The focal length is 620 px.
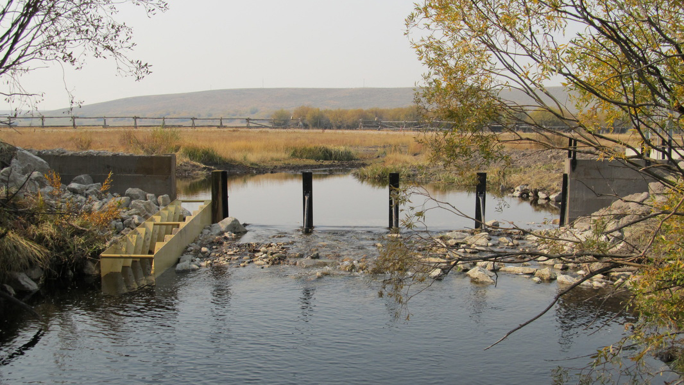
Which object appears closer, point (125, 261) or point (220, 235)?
point (125, 261)

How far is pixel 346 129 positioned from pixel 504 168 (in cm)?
5721

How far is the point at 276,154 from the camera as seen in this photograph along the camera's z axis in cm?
3431

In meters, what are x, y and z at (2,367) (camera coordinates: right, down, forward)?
(-3.85, 1.99, 6.98)

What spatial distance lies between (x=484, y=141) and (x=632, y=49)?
1.57 m

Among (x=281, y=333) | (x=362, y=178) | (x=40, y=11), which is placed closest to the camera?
(x=40, y=11)

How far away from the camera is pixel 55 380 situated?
6.72 meters

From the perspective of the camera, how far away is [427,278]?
10.6m

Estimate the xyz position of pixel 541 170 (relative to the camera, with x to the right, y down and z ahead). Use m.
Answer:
(8.35, -0.93, 25.78)

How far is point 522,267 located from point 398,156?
21.4 m

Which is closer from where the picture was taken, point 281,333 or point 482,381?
point 482,381

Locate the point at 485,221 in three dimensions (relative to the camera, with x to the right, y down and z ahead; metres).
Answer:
(3.58, 0.71, 15.37)

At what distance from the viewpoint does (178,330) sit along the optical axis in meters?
8.21

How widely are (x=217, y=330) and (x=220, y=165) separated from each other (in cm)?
2344

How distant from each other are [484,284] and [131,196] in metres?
8.69

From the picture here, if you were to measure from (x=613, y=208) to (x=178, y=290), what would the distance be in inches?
360

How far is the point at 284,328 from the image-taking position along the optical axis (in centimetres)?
838

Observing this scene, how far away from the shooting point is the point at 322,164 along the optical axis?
1337 inches

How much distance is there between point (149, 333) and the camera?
805cm

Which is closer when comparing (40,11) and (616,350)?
(40,11)

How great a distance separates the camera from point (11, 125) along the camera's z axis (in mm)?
5496

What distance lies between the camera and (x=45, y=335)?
7930 millimetres

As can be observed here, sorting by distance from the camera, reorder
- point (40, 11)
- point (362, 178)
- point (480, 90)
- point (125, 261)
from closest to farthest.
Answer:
point (40, 11) → point (480, 90) → point (125, 261) → point (362, 178)
